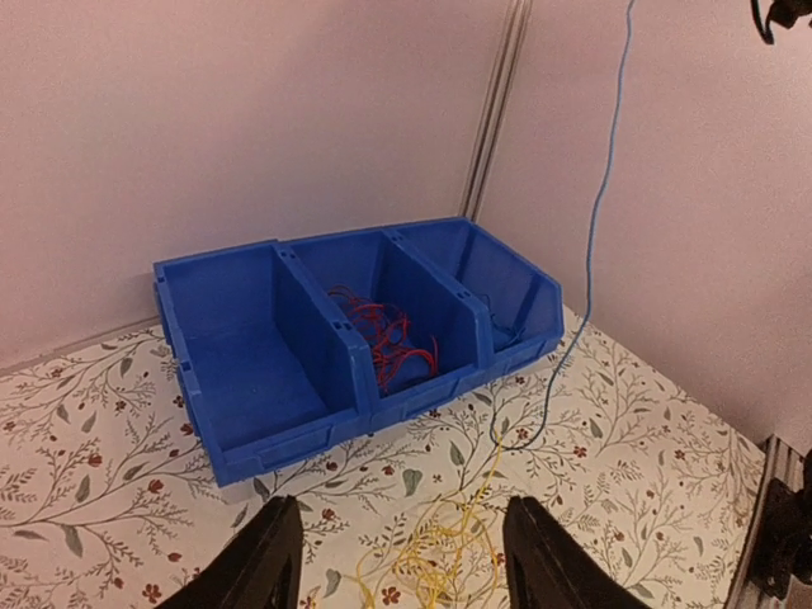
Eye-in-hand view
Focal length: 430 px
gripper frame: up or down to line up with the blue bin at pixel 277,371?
Down
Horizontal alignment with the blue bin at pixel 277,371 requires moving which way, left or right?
Left
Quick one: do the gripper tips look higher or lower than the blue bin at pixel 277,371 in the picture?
Lower
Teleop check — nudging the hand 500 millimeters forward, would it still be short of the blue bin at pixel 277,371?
No
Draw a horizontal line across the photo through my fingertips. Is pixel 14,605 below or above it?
Below
